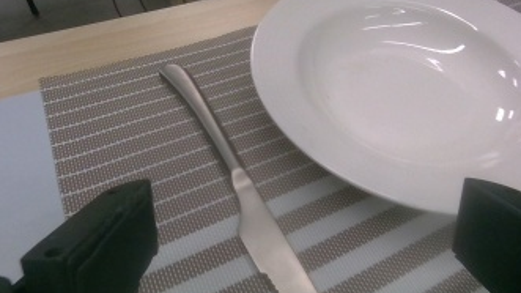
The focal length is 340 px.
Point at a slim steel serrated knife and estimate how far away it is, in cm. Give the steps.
Location: (252, 211)
Opposite edges: (237, 226), (267, 208)
Apparent size = √((267 − 237)² + (226 − 208)²) = 35 px
Real size ≈ 1.9 cm
Distance = focal length × real size ÷ apparent size = 340 × 1.9 ÷ 35 = 18.5 cm
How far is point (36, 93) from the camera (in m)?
0.23
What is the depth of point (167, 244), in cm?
17.5
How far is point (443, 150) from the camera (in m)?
0.21
